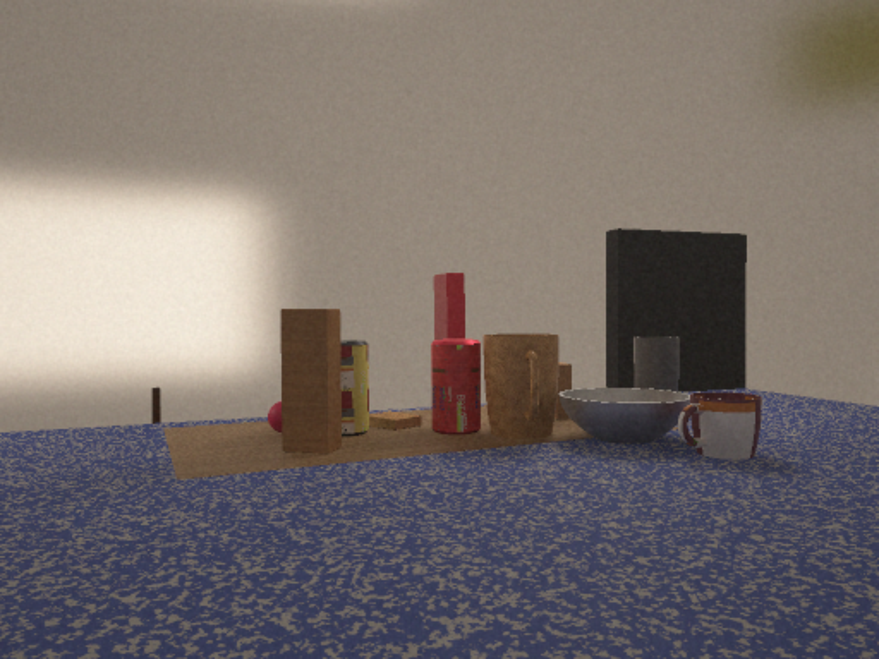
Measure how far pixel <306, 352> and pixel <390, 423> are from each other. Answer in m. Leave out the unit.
0.20

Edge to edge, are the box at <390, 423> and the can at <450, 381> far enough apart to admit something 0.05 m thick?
Nope.

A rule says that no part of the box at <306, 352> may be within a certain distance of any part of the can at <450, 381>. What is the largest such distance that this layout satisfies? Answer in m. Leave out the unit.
0.14

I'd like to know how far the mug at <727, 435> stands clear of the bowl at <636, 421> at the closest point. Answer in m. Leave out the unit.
0.01

